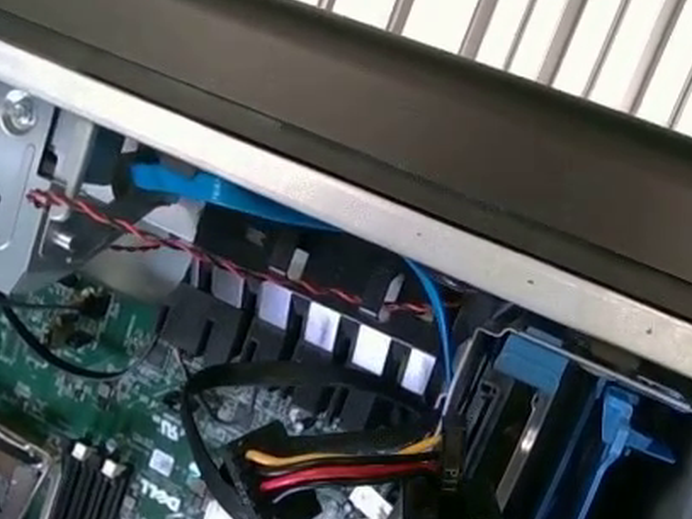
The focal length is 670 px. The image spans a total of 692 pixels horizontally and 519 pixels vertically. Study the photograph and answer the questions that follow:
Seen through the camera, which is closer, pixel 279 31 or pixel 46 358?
pixel 279 31

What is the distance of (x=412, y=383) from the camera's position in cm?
23.5

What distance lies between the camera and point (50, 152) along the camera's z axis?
0.289 metres

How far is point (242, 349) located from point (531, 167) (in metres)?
0.152

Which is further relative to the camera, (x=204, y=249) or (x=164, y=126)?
(x=204, y=249)

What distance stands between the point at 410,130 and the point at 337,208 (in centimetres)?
2.6

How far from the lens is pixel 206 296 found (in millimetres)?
267

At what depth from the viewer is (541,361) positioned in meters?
0.162

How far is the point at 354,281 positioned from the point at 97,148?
91mm

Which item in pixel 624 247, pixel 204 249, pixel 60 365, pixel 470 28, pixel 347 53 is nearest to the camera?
pixel 624 247

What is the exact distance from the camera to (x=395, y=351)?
0.772ft

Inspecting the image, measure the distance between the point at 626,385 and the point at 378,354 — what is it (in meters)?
0.092

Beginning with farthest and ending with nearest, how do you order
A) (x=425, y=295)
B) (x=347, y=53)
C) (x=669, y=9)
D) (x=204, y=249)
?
(x=669, y=9) > (x=204, y=249) > (x=425, y=295) > (x=347, y=53)

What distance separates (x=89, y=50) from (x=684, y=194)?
0.515 feet

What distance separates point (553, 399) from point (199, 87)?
127 mm

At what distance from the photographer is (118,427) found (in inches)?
14.84

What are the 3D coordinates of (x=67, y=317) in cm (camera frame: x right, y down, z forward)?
(-15.5, 3.3, 38.3)

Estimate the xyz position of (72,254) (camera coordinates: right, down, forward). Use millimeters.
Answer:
(-85, -1, 215)

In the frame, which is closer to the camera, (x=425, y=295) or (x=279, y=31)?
(x=279, y=31)

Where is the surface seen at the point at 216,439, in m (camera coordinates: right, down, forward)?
(-0.068, 0.096, 0.355)

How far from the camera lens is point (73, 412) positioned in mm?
388

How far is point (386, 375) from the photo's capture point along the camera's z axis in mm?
239

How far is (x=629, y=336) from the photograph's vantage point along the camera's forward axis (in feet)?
0.465
